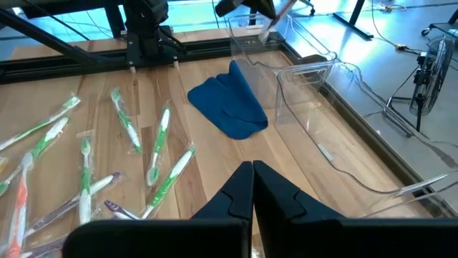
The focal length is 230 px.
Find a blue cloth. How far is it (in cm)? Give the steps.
Pixel: (223, 99)
Opposite edges: (207, 118), (252, 92)
Span in the image = sqrt((252 - 207)^2 + (118 - 92)^2) = 52 px
Physical span ≈ 11.4 cm
Depth = focal length * physical span / span in the image = 230 * 11.4 / 52 = 50.4 cm
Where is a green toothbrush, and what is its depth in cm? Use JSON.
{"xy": [153, 170], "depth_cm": 37.0}
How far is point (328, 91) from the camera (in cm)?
52.6
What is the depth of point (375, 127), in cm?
45.1
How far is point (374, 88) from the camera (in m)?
2.20
